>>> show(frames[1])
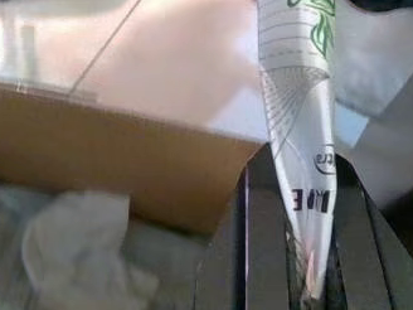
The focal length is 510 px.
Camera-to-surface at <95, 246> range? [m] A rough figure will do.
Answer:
roughly 0.58m
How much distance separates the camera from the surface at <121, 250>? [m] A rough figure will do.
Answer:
roughly 0.62m
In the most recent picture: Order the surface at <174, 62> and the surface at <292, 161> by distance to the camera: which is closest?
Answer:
the surface at <292, 161>
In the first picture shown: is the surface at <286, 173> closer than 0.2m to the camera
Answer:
yep
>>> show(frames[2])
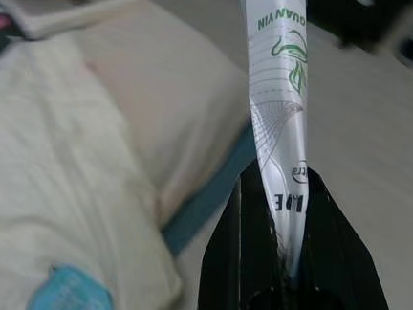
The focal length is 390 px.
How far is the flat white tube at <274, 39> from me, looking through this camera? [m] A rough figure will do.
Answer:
roughly 0.10m
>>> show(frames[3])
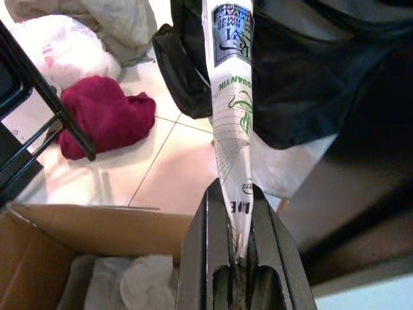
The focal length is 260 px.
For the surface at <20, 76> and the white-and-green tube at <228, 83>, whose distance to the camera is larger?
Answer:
the surface at <20, 76>
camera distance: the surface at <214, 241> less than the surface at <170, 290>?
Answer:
yep
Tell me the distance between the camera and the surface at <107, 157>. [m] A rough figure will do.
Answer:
roughly 0.94m
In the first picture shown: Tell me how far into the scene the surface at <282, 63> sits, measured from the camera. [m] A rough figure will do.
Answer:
roughly 0.08m
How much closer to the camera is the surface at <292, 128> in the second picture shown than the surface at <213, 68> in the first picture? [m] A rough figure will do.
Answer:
0.77m
